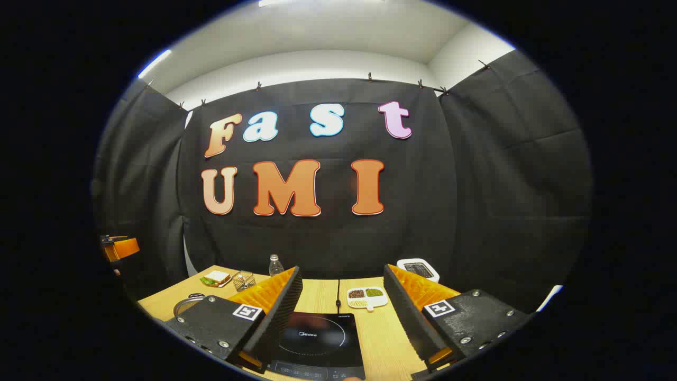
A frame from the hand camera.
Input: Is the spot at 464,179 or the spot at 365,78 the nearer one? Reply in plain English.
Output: The spot at 464,179 is the nearer one.
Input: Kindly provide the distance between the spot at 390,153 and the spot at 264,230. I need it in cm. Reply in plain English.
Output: Roughly 80.8 centimeters.
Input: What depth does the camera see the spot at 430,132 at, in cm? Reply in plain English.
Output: It's about 82.8 centimeters away.
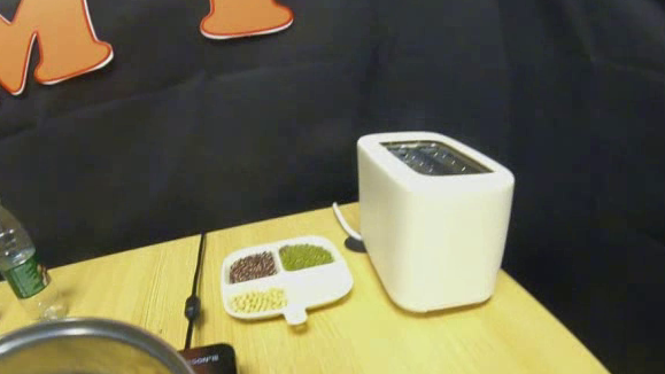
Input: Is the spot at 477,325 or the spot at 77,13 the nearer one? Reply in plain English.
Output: The spot at 477,325 is the nearer one.
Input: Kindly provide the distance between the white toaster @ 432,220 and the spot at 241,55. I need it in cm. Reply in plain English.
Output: Roughly 47.5 centimeters.
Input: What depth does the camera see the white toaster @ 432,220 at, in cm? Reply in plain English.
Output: It's about 30.2 centimeters away.
